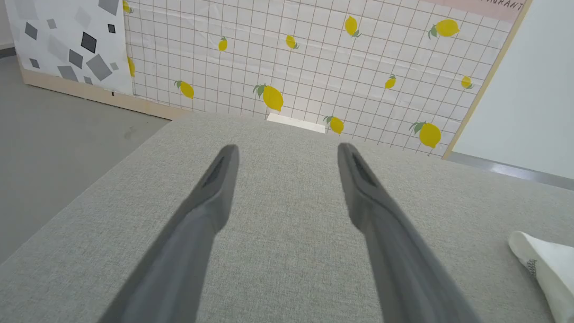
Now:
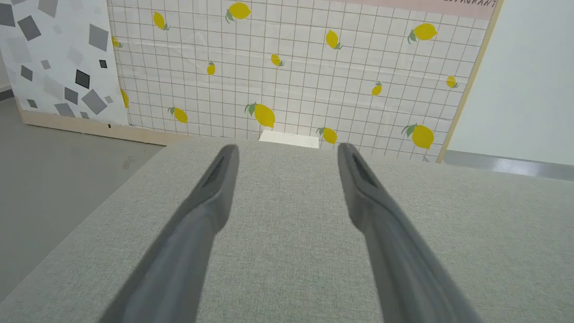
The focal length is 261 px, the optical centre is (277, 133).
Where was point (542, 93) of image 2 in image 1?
[552, 104]
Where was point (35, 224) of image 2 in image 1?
[32, 186]
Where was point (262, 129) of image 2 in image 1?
[268, 112]
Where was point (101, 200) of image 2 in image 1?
[101, 167]
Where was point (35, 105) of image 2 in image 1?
[37, 65]
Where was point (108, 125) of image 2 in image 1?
[111, 93]
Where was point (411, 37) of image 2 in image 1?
[432, 32]
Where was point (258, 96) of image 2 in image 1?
[268, 78]
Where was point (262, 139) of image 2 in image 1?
[268, 121]
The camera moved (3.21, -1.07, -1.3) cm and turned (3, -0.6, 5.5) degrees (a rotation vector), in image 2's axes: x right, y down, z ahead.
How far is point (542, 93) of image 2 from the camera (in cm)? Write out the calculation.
Match in image 1: (552, 104)
Lens distortion: too large to triangulate
Estimated depth ≈ 101.4 cm
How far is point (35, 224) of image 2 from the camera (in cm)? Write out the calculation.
Match in image 1: (32, 186)
Lens distortion: too large to triangulate
Estimated depth ≈ 73.6 cm
